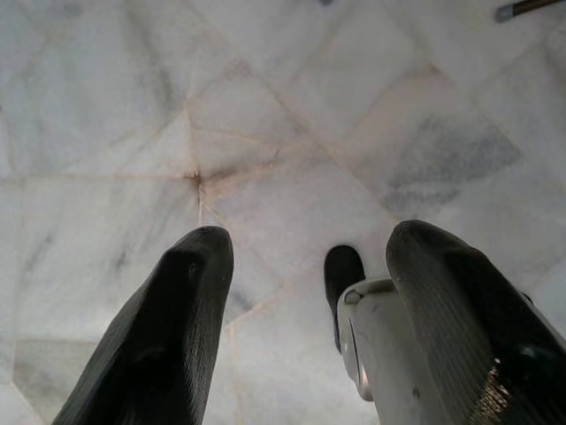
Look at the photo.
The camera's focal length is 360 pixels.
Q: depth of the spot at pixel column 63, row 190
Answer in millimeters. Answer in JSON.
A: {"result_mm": 721}
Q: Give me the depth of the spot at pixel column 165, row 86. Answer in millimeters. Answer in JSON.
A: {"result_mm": 717}
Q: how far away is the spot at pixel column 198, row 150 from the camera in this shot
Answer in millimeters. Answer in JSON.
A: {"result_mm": 700}
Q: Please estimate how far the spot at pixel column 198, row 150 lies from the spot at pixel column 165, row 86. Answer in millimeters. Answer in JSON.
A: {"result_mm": 151}
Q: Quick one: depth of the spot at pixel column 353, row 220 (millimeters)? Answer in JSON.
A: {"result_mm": 666}
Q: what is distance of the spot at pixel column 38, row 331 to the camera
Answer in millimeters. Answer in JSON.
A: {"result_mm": 710}
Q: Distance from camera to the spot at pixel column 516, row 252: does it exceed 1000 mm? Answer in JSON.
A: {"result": false}
